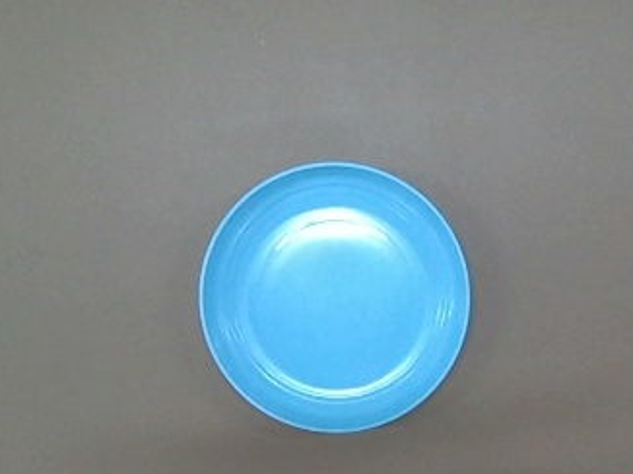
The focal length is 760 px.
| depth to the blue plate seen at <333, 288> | 56.9 centimeters |
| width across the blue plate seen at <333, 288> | 19.6 centimeters |
